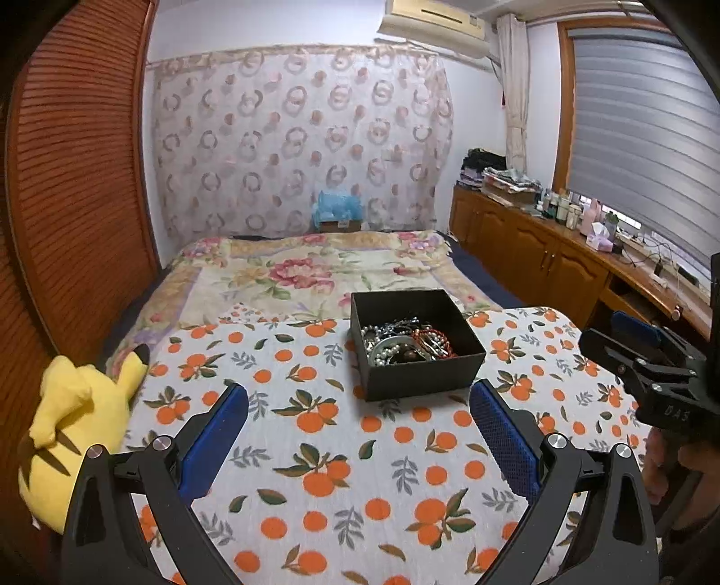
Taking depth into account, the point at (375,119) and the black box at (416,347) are 200.2 cm apart.
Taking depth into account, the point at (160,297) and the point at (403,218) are 183.7 cm apart.
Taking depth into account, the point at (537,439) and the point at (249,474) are 23.2 cm apart.
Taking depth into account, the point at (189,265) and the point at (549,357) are 129.3 cm apart.
